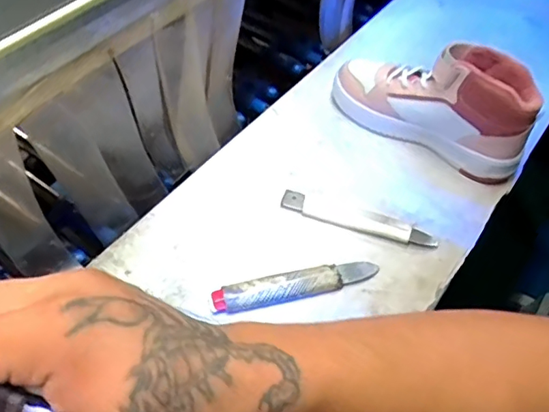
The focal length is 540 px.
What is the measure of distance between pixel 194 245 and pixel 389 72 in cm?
29.9

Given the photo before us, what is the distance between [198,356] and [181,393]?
0.059ft

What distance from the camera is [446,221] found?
0.585 meters

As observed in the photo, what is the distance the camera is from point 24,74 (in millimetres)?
373

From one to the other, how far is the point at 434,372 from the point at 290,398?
0.285 ft

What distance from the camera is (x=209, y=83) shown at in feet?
1.908

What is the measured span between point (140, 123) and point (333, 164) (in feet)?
0.740

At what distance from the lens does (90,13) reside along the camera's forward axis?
39.1 cm

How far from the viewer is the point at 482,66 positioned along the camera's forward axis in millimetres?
548

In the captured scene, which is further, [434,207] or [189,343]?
[434,207]

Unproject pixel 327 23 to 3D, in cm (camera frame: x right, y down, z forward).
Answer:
(7.6, -26.1, 76.9)

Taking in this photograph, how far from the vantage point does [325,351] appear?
9.85 inches

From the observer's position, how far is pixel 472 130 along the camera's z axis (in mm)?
574

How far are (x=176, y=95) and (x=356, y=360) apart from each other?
1.231 ft

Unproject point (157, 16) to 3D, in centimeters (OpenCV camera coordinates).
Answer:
(-9.7, -15.8, 44.8)

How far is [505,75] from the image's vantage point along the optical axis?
0.530 m

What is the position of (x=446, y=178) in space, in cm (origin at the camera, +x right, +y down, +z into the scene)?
(20.0, -3.2, 62.5)

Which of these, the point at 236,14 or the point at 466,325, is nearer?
the point at 466,325

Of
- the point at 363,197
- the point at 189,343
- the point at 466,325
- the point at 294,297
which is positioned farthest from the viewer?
the point at 363,197

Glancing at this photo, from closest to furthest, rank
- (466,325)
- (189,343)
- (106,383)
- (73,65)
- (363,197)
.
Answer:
(106,383) → (189,343) → (466,325) → (73,65) → (363,197)

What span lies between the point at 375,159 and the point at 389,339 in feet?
1.264

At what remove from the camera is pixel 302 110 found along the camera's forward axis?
0.693 meters

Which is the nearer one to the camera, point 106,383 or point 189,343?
point 106,383
